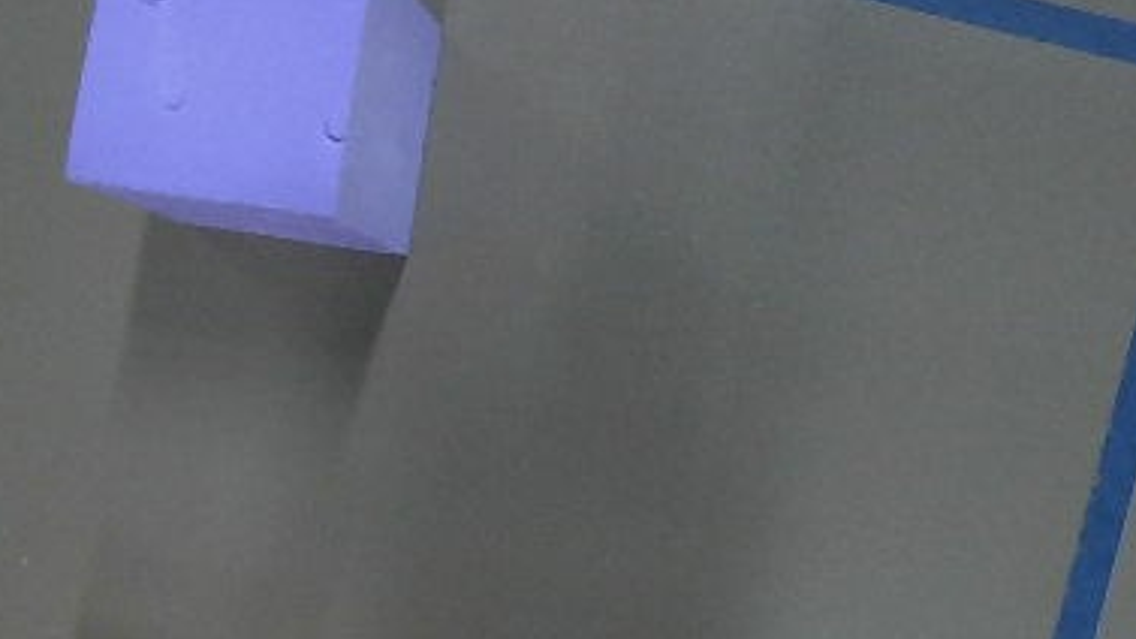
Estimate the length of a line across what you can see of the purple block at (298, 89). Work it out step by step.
Real span: about 8.0 cm
Edges: (89, 57), (429, 109)
Span in pixels = sqrt((429 - 89)^2 + (109 - 57)^2) = 344 px
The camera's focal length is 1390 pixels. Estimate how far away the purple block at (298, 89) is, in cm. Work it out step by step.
Depth = focal length * real span / span in pixels = 1390 * 8.0 / 344 = 32.3 cm
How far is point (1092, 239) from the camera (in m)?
0.351
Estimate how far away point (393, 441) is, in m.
0.358
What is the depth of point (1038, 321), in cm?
35.1
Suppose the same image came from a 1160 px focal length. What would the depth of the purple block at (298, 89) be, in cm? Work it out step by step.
Depth = focal length * real span / span in pixels = 1160 * 8.0 / 344 = 27.0 cm
